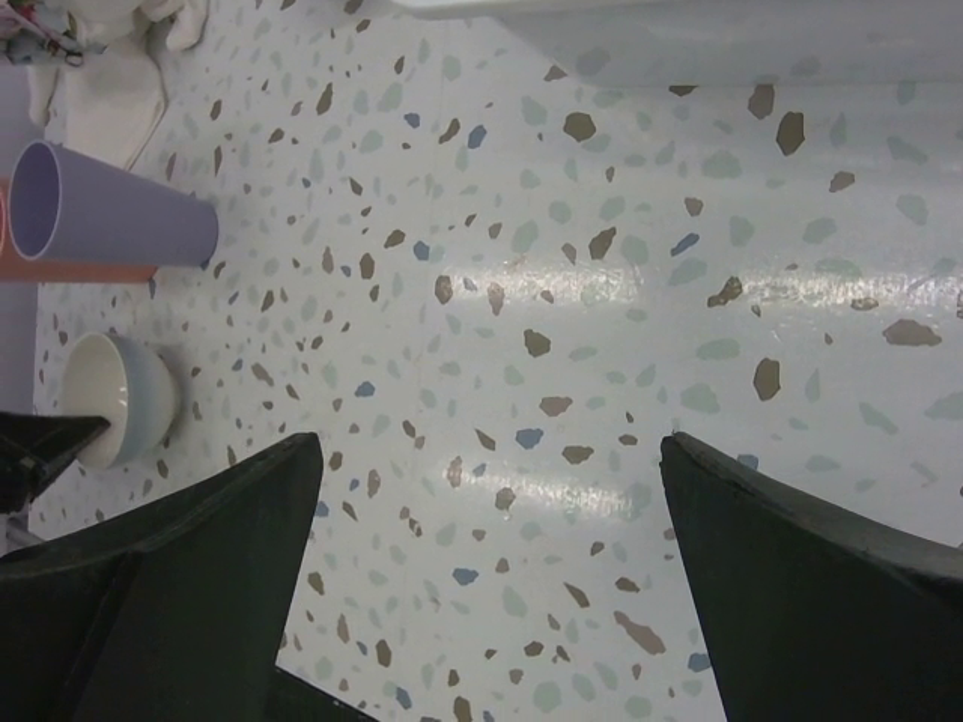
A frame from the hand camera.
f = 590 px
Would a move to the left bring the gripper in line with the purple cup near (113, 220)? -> yes
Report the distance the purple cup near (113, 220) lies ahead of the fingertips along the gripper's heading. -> 28.0 cm
